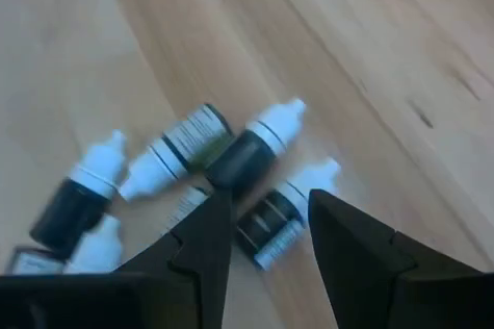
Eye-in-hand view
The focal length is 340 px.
> How far is the small dark food coloring vial @ [78, 203] from the white cap @ [275, 126] in mm? A rough figure will do. Digits only.
78
> Say the depth of the white cap @ [275, 126]. Use mm. A rough figure will do. Digits only.
130
> how wide the white cap @ [275, 126] is in mm? A rough figure will do. Digits only.
15
> In the real world, how wide is the small dark food coloring vial @ [78, 203] in mm? A rough figure will do. Digits only.
18
> Estimate the physical length of the small dark food coloring vial @ [78, 203] from the picture. Use mm. A rough figure will do. Digits only.
48
> What's the z-distance of the small dark food coloring vial @ [78, 203] from the camera in mm? A rough figure will do. Digits only.
122
